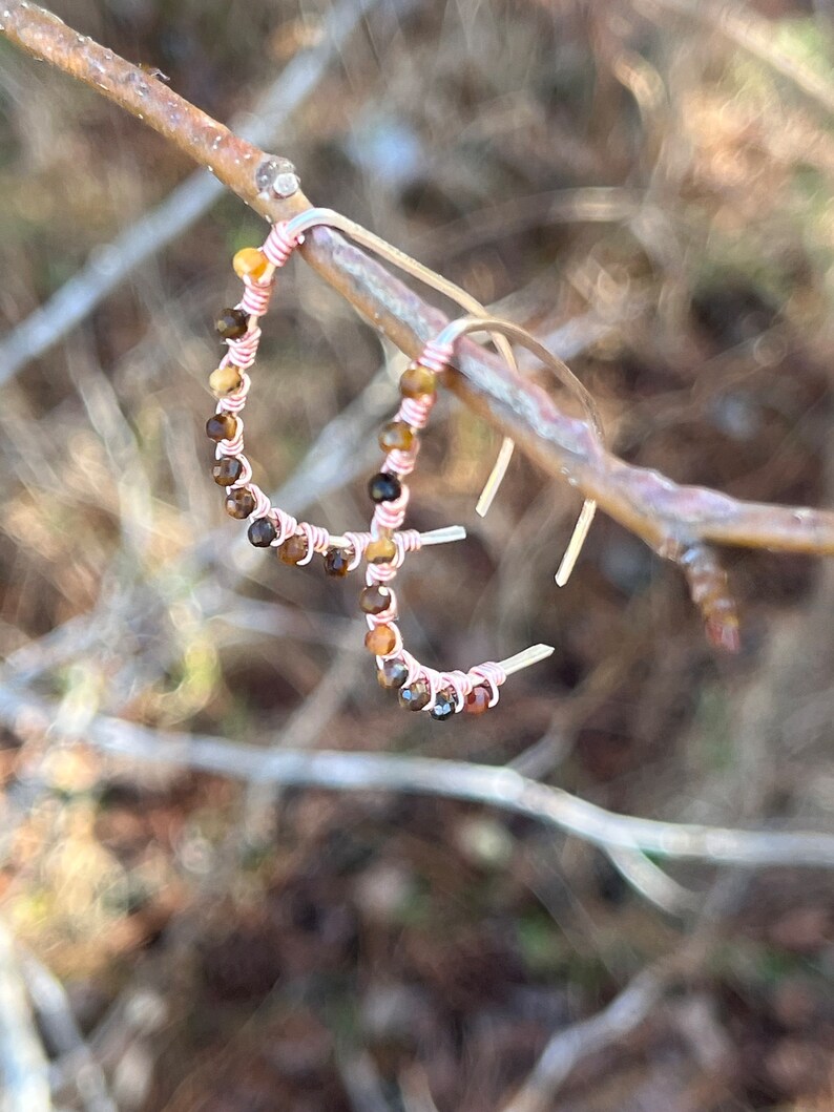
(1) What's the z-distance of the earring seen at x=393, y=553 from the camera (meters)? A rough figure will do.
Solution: 0.08
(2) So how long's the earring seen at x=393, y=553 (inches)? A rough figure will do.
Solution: 1
